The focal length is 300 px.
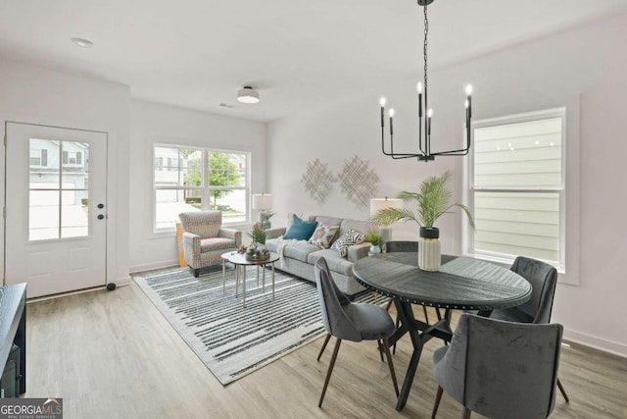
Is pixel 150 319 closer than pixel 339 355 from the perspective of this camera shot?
No

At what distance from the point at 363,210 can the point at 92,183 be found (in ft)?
12.0

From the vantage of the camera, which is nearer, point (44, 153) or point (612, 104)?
point (612, 104)

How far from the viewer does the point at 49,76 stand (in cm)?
352

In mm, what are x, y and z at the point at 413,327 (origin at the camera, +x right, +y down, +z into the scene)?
(666, 780, 1992)

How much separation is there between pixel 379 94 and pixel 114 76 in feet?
11.2

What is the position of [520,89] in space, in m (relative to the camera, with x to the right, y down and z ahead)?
(2.00, -1.15, 2.89)

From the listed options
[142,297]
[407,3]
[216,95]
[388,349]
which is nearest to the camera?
[388,349]

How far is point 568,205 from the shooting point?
2.66 m

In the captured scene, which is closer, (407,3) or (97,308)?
(407,3)

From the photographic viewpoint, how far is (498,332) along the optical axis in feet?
4.02

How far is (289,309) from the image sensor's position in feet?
10.8

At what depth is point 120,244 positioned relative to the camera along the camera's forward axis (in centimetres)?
409

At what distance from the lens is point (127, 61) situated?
329 centimetres

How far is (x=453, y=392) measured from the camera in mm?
1367

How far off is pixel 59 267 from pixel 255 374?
10.2 ft

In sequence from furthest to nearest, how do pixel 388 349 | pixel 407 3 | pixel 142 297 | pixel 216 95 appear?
pixel 216 95 → pixel 142 297 → pixel 407 3 → pixel 388 349

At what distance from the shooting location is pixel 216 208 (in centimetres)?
579

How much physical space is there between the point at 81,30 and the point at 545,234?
4.67 metres

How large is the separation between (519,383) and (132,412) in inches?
81.0

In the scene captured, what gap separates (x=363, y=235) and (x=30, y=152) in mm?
4086

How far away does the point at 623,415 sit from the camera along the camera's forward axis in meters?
1.78

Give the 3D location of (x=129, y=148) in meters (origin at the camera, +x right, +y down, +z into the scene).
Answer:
(-2.58, -0.85, 4.22)
